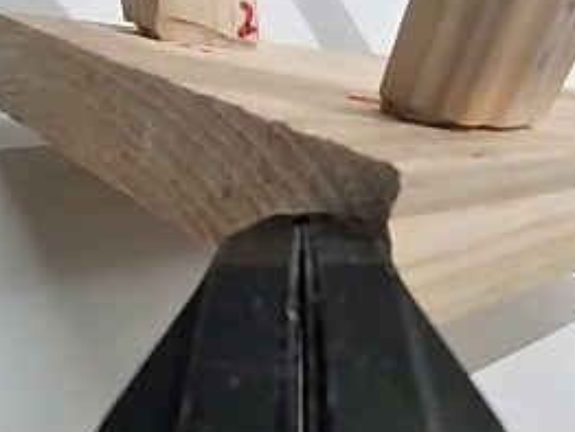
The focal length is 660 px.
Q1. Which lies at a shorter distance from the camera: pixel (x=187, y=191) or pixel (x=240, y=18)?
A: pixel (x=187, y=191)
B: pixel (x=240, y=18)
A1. A

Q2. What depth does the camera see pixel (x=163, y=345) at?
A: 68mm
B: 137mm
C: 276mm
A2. A

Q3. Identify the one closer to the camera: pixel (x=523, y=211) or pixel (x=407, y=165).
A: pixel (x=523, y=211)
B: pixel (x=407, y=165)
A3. B

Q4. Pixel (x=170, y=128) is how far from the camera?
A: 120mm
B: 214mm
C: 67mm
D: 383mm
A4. A

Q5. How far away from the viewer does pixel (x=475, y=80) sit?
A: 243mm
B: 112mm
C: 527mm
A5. B

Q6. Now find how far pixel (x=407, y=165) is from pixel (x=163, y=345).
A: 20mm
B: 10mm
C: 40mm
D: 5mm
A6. C

